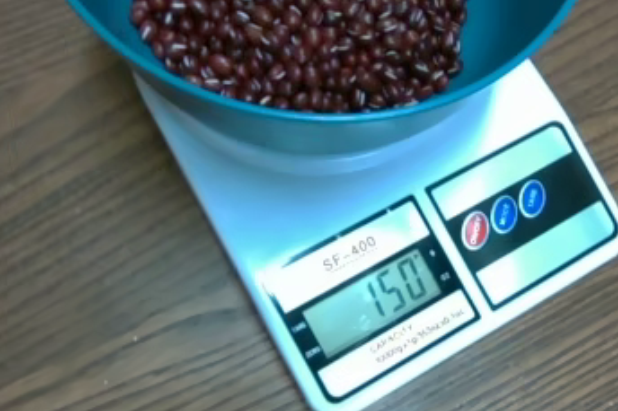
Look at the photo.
<question>I'd like to know the distance between the white scale at (x=406, y=243) and the display at (x=394, y=289). Give it in cm.</question>
<answer>1.9 centimeters.</answer>
<question>Not the length, the width: how wide is the display at (x=394, y=289)?
a) 2.1 centimeters
b) 0.2 centimeters
c) 1.0 centimeters
d) 0.5 centimeters</question>
<answer>a</answer>
<question>length the display at (x=394, y=289) please
a) 2.9 centimeters
b) 5.2 centimeters</question>
<answer>b</answer>
<question>distance camera the display at (x=394, y=289)
a) 22.5 centimeters
b) 34.8 centimeters</question>
<answer>a</answer>
